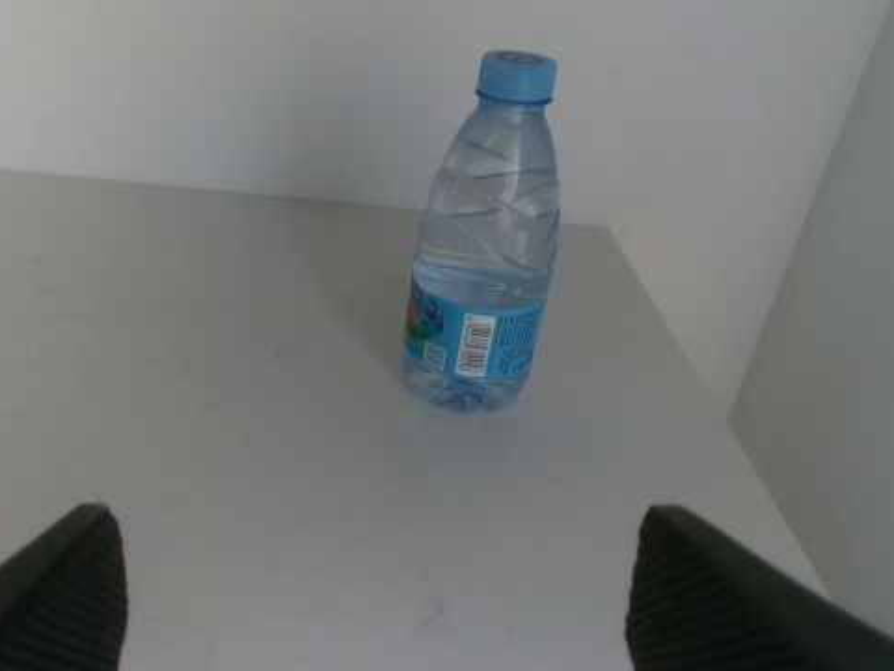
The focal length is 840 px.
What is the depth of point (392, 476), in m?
0.376
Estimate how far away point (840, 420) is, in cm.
57.8
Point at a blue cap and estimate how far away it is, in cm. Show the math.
Location: (514, 71)
Endpoints: (479, 73), (553, 82)
Size in pixels = √((553 − 479)² + (82 − 73)²) = 75 px
True size ≈ 3.1 cm
Depth = focal length × true size / size in pixels = 840 × 3.1 / 75 = 34.7 cm
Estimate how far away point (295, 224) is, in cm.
59.8
